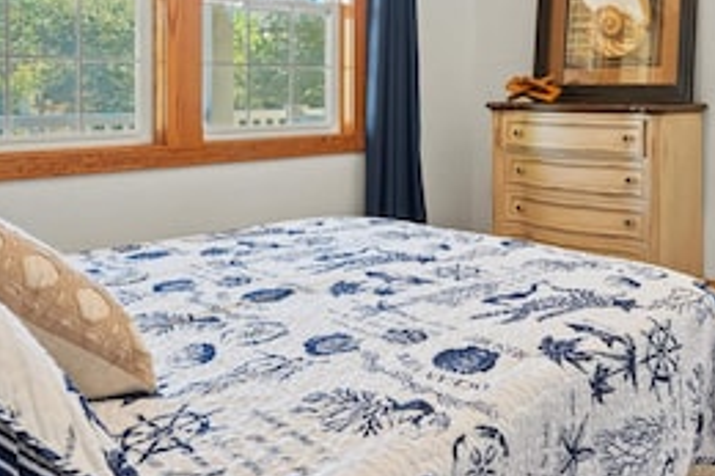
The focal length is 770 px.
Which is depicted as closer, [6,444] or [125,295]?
[6,444]

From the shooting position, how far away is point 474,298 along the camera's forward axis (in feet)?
5.71

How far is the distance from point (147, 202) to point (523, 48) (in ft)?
7.30

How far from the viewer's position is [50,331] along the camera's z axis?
4.22 feet

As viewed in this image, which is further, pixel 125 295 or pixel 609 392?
pixel 125 295

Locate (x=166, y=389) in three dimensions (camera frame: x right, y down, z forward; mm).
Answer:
(-284, 226, 1379)

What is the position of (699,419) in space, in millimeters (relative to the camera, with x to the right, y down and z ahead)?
(795, 419, 1741)

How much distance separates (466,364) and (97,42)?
2634mm

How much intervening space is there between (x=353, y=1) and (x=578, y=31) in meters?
1.25

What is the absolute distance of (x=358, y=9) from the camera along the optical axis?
4.13 metres

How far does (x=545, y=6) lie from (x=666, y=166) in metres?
1.30

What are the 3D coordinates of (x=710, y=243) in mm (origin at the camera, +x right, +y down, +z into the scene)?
(1772, 42, 3629)

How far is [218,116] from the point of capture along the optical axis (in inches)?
150

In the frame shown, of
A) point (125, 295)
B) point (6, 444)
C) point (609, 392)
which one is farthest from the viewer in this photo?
point (125, 295)

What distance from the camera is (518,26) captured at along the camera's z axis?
4.37 meters

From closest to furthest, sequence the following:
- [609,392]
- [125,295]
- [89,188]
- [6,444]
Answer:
[6,444], [609,392], [125,295], [89,188]

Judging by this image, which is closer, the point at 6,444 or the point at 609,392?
the point at 6,444

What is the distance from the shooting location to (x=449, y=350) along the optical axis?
1436 mm

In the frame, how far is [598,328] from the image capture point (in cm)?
152

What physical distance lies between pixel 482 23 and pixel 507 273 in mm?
3064

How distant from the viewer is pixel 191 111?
362 centimetres

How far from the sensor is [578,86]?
3972 millimetres

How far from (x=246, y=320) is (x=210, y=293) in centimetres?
24
